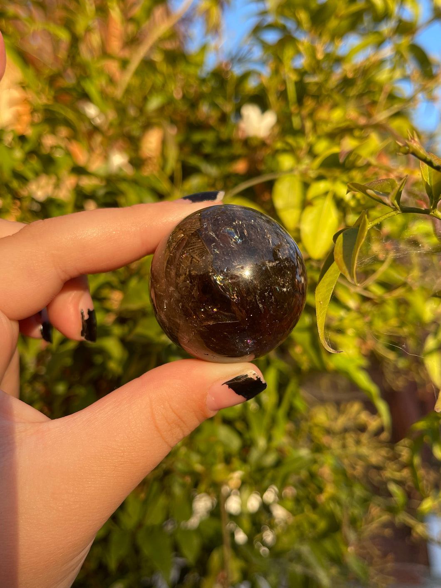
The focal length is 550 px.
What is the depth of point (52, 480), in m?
0.159
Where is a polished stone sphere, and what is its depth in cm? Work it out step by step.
Position in the image: (227, 283)
Opposite edges: (199, 357), (256, 210)
Size in pixels = √((256 − 199)² + (357 − 210)²) = 158 px
Real size ≈ 4.6 cm
Depth = focal length × real size ÷ size in pixels = 550 × 4.6 ÷ 158 = 16.0 cm
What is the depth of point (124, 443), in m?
0.166
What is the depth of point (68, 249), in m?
0.205
